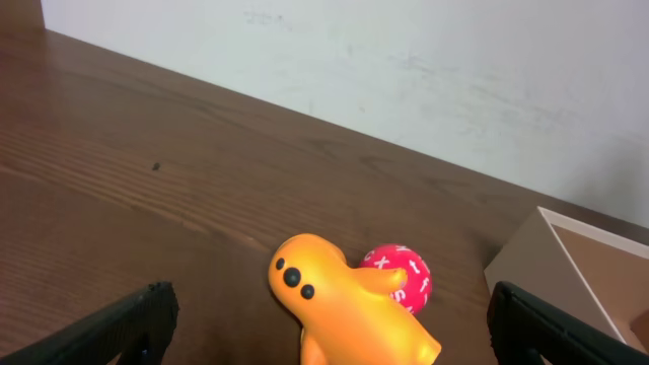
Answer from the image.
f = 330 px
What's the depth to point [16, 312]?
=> 8.3in
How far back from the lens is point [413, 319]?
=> 9.0in
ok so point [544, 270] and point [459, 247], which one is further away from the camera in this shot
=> point [459, 247]
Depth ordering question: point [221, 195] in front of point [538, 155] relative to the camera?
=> yes
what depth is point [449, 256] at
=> 15.5in
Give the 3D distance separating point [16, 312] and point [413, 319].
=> 10.3in
